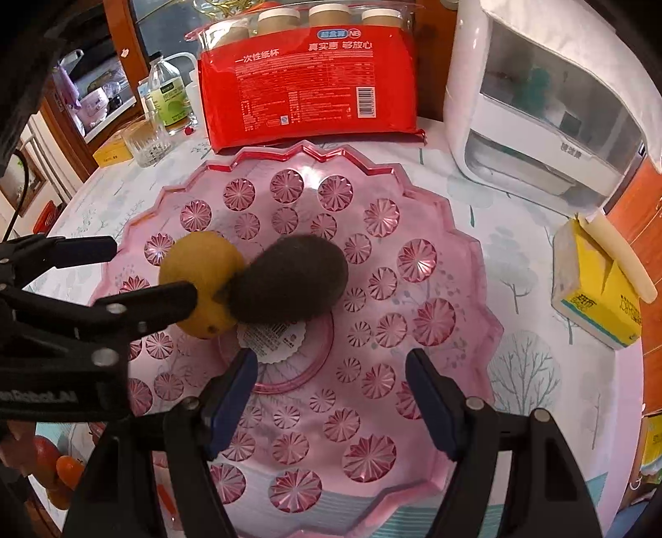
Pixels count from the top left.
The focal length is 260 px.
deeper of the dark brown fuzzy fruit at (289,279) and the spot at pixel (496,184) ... the spot at pixel (496,184)
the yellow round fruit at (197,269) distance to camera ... 13.0 centimeters
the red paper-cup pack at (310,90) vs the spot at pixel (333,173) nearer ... the spot at pixel (333,173)
